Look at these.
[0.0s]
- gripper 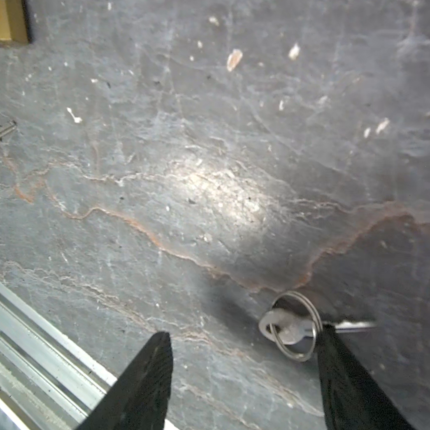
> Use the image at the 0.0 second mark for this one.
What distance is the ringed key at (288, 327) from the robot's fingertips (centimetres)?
1.9 cm
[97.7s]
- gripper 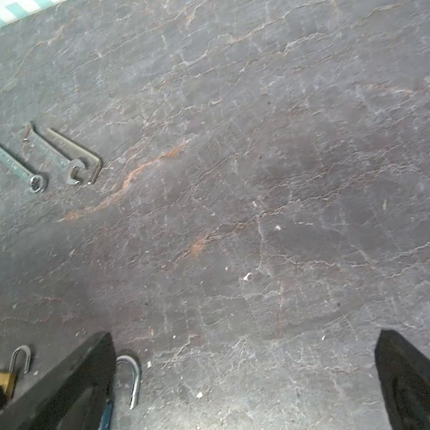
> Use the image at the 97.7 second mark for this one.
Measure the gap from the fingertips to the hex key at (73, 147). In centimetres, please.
34.1 cm
